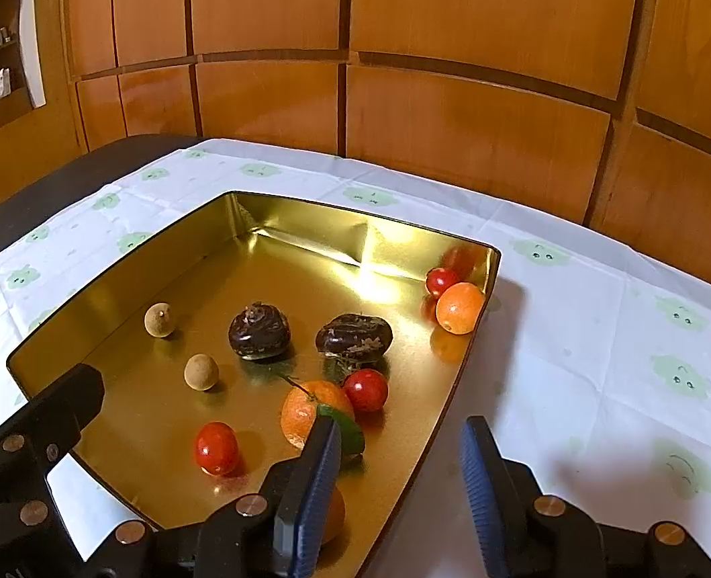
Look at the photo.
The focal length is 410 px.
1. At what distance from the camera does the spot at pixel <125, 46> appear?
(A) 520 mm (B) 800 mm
B
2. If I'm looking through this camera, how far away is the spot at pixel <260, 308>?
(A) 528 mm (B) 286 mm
B
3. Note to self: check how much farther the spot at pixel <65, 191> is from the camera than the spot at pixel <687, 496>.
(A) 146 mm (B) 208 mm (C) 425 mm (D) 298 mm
C
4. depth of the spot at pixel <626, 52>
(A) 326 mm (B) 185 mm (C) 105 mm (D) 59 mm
A
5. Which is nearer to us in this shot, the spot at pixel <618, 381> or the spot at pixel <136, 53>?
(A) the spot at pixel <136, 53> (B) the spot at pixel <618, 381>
B
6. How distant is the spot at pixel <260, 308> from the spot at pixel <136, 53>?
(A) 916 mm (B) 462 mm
A
